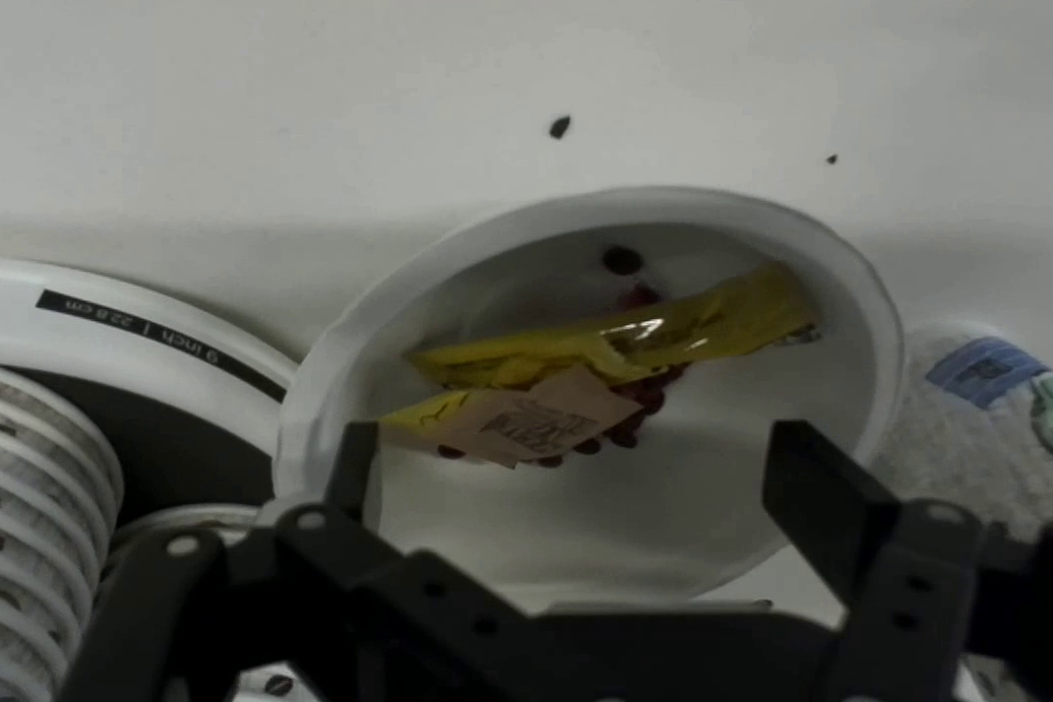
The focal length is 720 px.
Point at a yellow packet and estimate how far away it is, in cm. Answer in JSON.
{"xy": [718, 324], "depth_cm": 17.1}
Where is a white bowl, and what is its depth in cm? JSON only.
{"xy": [636, 526], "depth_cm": 23.7}
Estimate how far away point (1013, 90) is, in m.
0.185
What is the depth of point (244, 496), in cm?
21.7
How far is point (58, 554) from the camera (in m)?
0.168
